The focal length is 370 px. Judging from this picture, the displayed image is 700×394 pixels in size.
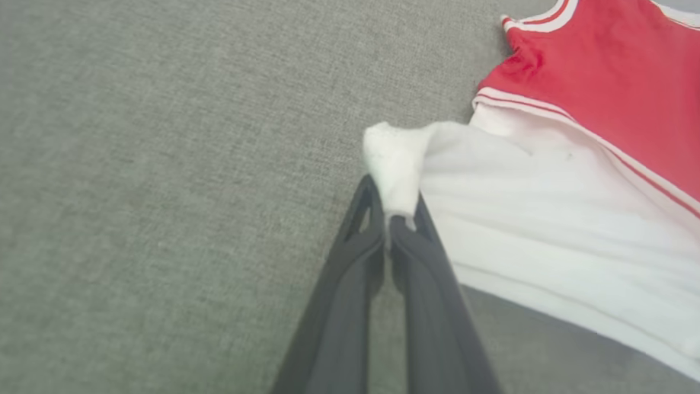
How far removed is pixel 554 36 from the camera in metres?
0.222

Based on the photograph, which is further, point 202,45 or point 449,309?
point 202,45

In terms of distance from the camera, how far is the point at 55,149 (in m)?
0.138

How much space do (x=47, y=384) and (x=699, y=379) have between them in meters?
0.239

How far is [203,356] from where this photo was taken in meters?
0.122

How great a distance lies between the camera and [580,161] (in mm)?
174

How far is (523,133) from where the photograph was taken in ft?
0.588

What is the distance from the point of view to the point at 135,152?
0.142m

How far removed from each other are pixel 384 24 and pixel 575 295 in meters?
0.163

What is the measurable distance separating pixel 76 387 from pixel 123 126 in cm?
8.5

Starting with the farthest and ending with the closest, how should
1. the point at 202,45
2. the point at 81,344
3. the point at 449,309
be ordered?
the point at 202,45 > the point at 81,344 > the point at 449,309

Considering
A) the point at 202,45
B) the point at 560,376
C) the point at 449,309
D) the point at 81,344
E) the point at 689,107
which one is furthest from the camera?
the point at 689,107

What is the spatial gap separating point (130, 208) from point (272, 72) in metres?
0.078

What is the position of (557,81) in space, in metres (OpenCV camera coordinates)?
(0.121, -0.067, 0.199)

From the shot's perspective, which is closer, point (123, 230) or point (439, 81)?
point (123, 230)

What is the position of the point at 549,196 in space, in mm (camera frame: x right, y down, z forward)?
(89, 0, 158)

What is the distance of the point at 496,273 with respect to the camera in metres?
0.147

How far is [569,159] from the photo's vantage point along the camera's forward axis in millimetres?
172

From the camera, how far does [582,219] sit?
15.8cm

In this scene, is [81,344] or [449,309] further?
[81,344]

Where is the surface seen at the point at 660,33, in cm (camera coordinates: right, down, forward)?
(24.3, -12.7, 24.8)

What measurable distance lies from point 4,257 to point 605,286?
217mm

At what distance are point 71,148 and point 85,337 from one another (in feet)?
0.211
